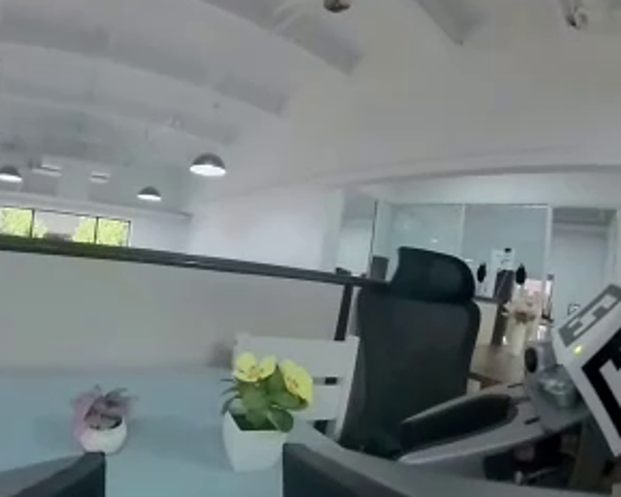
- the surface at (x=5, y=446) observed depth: 0.2 m
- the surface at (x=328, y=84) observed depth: 4.3 m
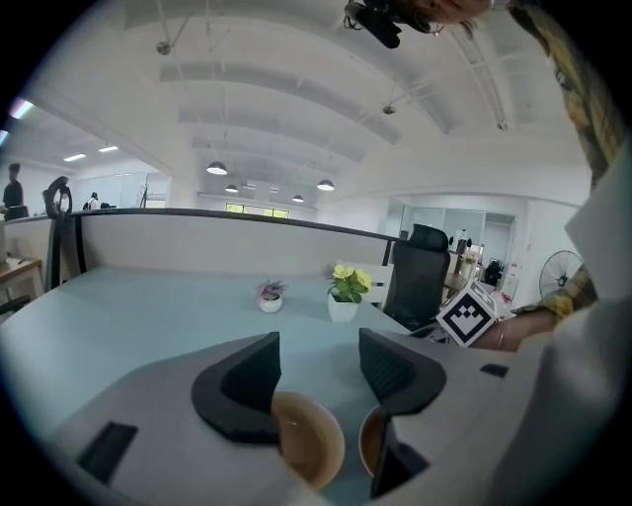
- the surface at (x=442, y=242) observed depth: 0.9 m
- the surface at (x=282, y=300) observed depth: 0.5 m
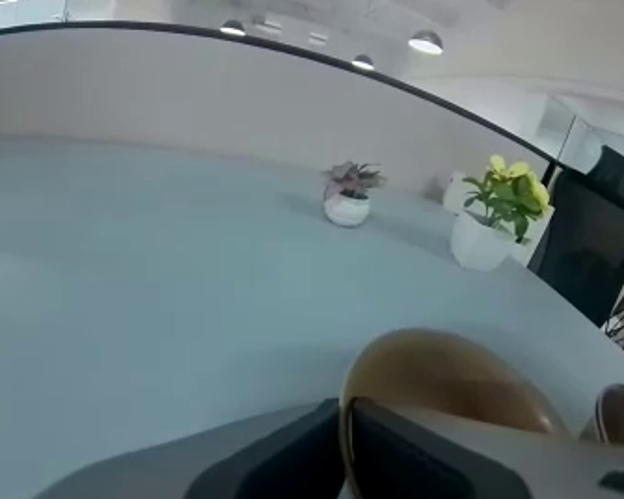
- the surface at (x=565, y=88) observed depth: 2.3 m
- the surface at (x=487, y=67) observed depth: 3.3 m
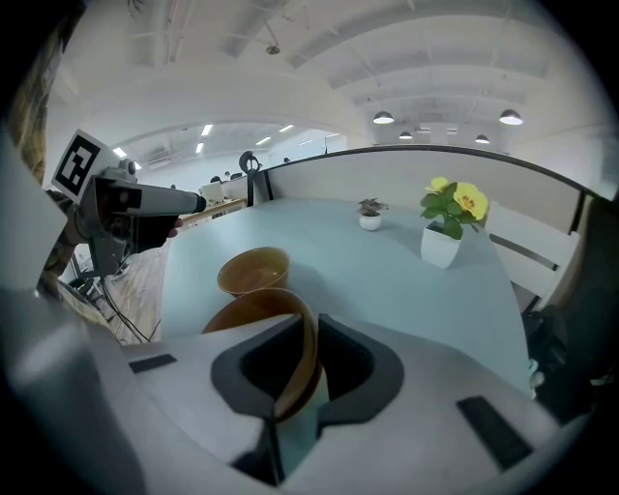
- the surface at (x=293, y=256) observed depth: 0.3 m
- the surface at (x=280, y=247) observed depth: 0.4 m
